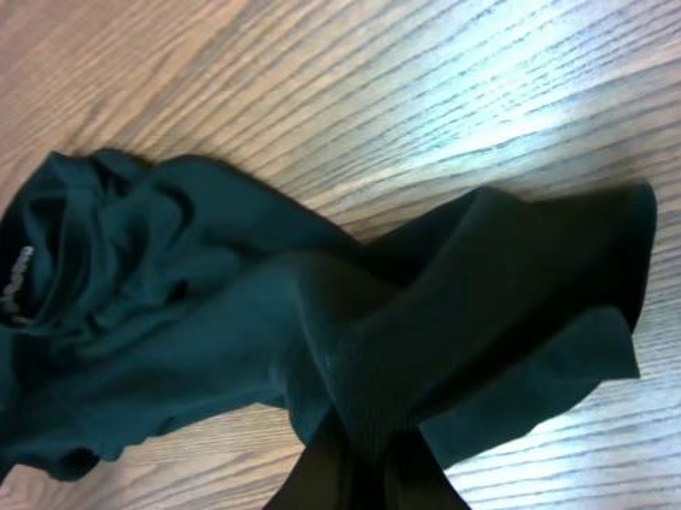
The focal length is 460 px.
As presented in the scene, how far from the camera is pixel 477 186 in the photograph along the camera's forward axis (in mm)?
239

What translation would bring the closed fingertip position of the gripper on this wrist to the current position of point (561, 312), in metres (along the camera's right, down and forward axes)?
(0.096, -0.008, 0.111)

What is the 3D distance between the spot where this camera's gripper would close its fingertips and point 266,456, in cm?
30.0

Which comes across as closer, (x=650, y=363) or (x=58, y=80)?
(x=650, y=363)

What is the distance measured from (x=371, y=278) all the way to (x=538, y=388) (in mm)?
104

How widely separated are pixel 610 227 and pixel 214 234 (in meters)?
0.23

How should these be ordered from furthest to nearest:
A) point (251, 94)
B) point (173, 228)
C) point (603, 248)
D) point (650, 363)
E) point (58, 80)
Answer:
point (58, 80), point (173, 228), point (251, 94), point (650, 363), point (603, 248)

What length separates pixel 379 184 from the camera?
261mm

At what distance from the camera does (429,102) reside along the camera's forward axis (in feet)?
0.78

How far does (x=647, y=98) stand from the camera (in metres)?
0.20

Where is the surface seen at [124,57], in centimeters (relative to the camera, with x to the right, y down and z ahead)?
(-14.2, -13.1, 31.0)

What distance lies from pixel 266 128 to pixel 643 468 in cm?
29.0

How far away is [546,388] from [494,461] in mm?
78

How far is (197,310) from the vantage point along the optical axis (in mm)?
318

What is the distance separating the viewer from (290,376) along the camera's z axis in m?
0.29

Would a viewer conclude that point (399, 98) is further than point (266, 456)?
No

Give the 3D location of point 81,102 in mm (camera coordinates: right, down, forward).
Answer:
(-184, -109, 336)

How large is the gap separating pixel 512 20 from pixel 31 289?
14.62 inches

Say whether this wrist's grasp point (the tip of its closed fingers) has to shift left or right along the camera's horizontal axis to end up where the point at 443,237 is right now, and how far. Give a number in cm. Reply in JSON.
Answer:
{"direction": "right", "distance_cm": 5.0}

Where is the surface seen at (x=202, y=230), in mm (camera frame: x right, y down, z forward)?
(-89, -16, 305)

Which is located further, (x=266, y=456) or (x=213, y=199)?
(x=266, y=456)

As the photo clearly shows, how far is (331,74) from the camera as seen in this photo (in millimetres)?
255

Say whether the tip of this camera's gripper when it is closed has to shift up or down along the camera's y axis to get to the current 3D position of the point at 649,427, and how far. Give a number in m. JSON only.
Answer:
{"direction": "down", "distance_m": 0.058}

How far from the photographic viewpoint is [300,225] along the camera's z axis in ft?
0.93

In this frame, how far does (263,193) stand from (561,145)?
17.0cm

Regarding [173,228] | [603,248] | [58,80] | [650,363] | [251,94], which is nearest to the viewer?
[603,248]

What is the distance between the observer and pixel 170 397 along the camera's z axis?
34.7 centimetres
